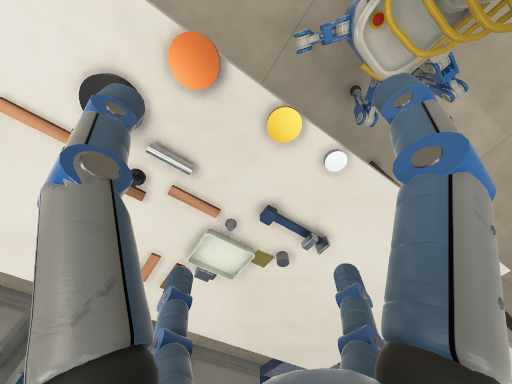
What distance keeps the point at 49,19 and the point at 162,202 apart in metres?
0.35

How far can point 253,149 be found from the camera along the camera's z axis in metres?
0.46

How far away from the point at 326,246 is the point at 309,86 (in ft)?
2.63

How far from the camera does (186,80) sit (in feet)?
1.23

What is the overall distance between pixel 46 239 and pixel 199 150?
1.390ft

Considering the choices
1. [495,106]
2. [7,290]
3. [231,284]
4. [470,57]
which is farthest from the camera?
[7,290]

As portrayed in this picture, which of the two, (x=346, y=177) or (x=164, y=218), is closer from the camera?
(x=346, y=177)

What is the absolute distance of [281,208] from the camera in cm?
53.1

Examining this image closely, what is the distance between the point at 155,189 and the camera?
0.50 m

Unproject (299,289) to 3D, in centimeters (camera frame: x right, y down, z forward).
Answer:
(13.1, 29.4, 68.9)

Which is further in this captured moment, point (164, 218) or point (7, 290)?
point (7, 290)

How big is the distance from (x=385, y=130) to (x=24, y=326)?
113.54 inches

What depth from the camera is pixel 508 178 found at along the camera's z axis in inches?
51.70

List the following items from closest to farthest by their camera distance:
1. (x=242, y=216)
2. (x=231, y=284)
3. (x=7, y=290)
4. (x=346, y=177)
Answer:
(x=346, y=177) → (x=242, y=216) → (x=231, y=284) → (x=7, y=290)

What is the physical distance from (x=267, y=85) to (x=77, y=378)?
1.14 m

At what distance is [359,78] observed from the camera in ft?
3.40

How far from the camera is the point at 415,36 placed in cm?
72.3

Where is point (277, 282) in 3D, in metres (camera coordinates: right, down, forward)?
(0.063, 0.265, 0.672)

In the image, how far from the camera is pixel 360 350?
105 mm

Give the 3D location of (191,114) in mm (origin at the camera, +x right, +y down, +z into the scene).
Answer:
(-118, -142, 419)

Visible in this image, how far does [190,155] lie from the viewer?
0.46m

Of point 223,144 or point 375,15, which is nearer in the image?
point 223,144

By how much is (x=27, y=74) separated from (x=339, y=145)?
0.56 meters
